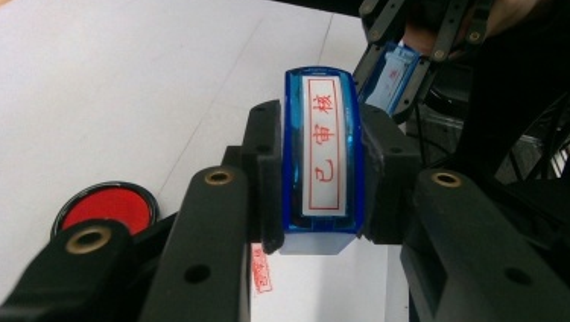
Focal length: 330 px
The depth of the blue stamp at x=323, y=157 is 9.7 cm.
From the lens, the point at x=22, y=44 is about 36.4 cm away.
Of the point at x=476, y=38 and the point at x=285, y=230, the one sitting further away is the point at x=476, y=38.
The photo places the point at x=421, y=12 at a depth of 22.8 cm.
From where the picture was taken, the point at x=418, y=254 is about 7.9 cm away.
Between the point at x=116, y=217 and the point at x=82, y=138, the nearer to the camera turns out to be the point at x=116, y=217.
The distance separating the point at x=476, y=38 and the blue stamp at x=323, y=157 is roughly 15.9 cm.
